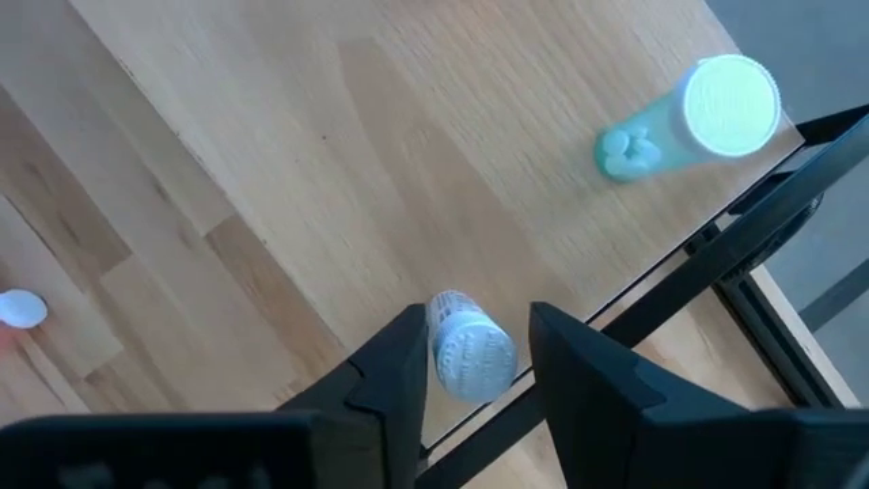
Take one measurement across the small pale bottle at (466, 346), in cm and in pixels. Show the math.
Real size ≈ 1.7 cm
Endpoints: (437, 376), (493, 320)
Apparent size = √((493 - 437)² + (376 - 320)²) = 79 px
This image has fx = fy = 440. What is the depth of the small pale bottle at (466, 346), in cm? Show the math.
Depth = focal length · real size / apparent size = 440 · 1.7 / 79 = 9.5 cm
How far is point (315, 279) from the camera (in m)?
0.17
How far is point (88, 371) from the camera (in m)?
0.30
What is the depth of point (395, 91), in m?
0.17
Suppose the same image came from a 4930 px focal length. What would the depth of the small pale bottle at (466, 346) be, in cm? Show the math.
Depth = focal length · real size / apparent size = 4930 · 1.7 / 79 = 106.1 cm
